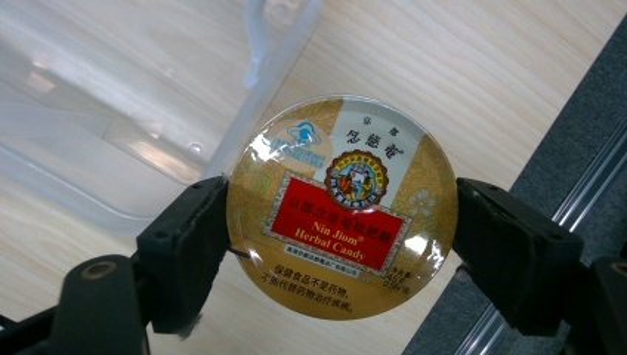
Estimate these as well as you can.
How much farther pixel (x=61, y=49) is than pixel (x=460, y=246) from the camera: 5.3 in.
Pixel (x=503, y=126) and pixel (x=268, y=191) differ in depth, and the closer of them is pixel (x=268, y=191).
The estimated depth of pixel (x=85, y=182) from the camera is 9.4 in.
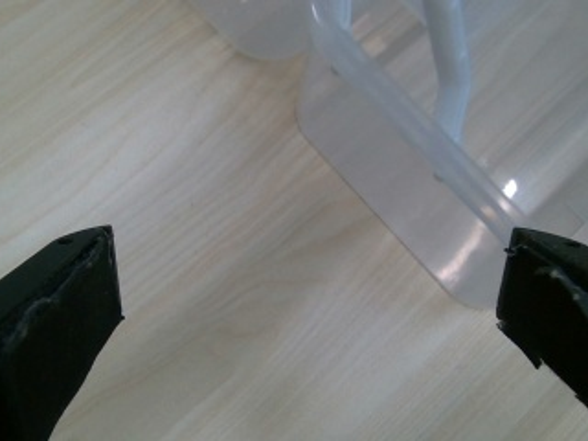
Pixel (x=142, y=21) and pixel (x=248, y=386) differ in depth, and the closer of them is pixel (x=248, y=386).
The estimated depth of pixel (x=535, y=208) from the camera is 9.8 in.
